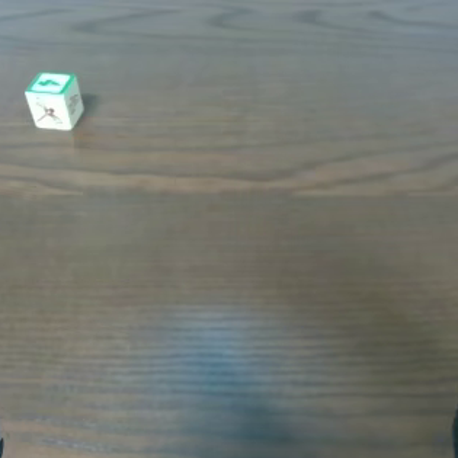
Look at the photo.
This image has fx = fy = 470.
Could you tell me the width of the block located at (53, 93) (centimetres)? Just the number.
3.8
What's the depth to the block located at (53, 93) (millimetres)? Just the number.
334
